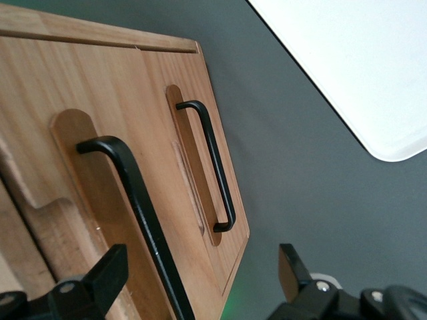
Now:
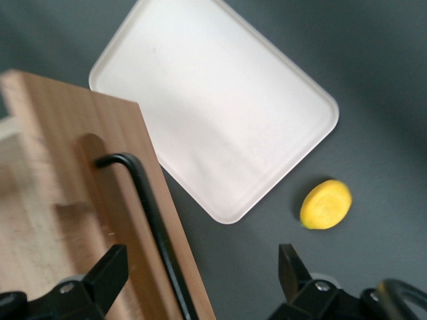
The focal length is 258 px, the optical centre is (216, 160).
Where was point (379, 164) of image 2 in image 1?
out of view
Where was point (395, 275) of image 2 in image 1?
out of view
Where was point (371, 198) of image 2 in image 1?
out of view
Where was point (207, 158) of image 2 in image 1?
[379, 73]
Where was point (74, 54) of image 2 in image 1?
out of view
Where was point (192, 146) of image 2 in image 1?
[361, 54]
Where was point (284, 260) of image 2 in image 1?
on the gripper
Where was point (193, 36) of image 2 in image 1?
out of view
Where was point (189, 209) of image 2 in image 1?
[332, 138]
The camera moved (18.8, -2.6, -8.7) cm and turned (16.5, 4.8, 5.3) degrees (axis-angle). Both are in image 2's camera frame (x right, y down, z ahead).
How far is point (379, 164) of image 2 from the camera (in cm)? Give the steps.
In image 1: out of view, so can't triangulate
Depth by eye ≈ 38.5 cm
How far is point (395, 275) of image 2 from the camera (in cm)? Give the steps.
In image 1: out of view, so can't triangulate
Depth by eye ≈ 39.6 cm
